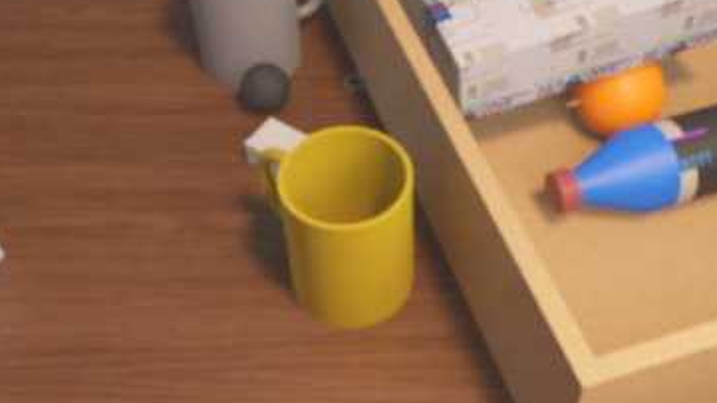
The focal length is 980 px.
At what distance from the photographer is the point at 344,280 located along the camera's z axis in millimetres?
607

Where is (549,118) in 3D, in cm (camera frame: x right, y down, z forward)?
(14.7, -6.4, 75.6)

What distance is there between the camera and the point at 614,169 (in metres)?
0.66

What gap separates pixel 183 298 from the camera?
26.29 inches

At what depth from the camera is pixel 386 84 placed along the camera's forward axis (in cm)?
71.7

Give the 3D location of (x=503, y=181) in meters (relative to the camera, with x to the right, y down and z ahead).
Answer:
(0.106, -0.015, 0.717)

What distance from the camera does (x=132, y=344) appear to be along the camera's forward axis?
0.65 meters

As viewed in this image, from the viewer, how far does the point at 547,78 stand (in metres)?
0.66

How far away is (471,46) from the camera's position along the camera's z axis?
0.63 m

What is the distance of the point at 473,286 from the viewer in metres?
0.63

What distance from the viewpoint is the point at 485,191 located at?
1.839 ft

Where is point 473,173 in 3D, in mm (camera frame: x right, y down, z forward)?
(67, -16, 569)
